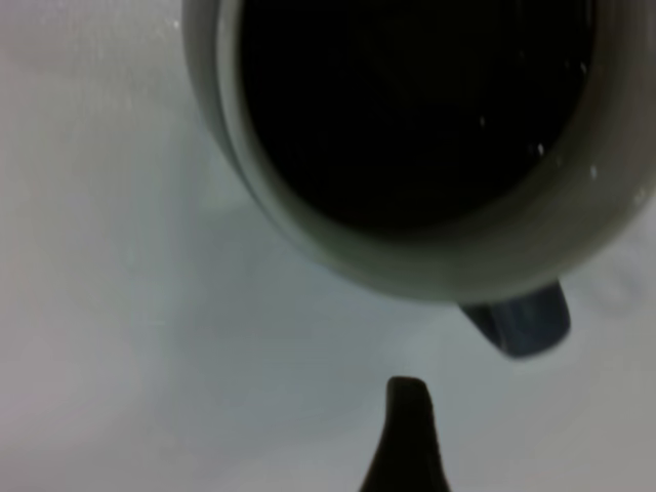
Q: Estimate the depth separation of pixel <496, 386> relative to pixel <75, 59>. In millimeters, please.
A: 72 millimeters
Q: Estimate the depth separation of pixel <215, 423> relative to pixel <92, 247>. In millimeters, please.
A: 35 millimeters
Q: Estimate the depth separation of pixel <439, 312> relative to pixel <146, 133>. In millimeters, please.
A: 43 millimeters
Q: Give me the range from the camera to pixel <597, 312>. In millimeters, please.
A: 245 millimeters
Q: How far would I have to move to get from pixel <215, 423> to pixel <75, 59> in a straight line? In millimeters, please.
A: 136 millimeters
